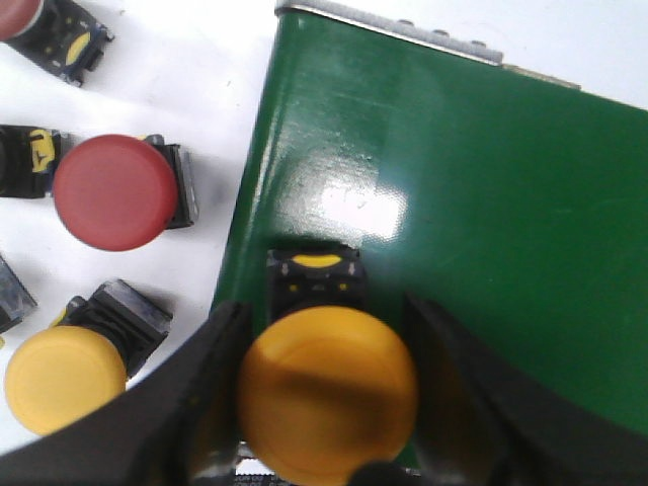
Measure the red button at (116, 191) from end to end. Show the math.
Physical size ~ 3.8 cm
Edge pixels: (61, 219), (168, 166)
Apparent size = sqrt((168 - 61)**2 + (219 - 166)**2) = 119 px
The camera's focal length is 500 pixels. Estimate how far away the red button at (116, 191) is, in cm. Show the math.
Depth = focal length * physical size / apparent size = 500 * 3.8 / 119 = 16.0 cm
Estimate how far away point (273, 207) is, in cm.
17.4
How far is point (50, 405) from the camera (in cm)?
16.3
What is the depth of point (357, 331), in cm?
10.6
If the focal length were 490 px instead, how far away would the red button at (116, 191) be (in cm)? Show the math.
Depth = focal length * physical size / apparent size = 490 * 3.8 / 119 = 15.6 cm
